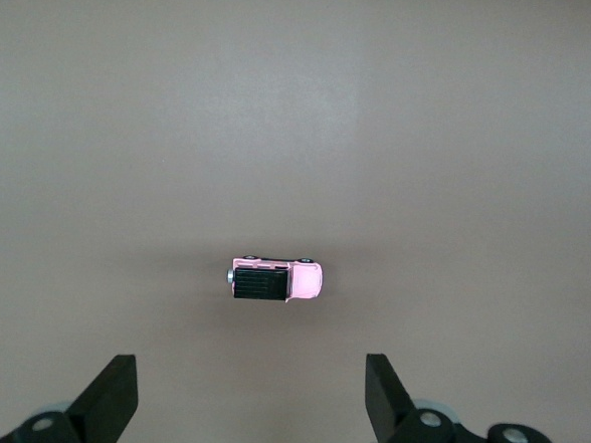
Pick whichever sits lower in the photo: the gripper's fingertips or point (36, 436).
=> point (36, 436)
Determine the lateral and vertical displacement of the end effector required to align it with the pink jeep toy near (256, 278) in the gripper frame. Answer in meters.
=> left by 0.017 meters, then down by 0.053 meters
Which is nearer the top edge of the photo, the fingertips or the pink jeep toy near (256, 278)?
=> the pink jeep toy near (256, 278)
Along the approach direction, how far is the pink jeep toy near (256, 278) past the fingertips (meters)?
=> approx. 0.351 meters
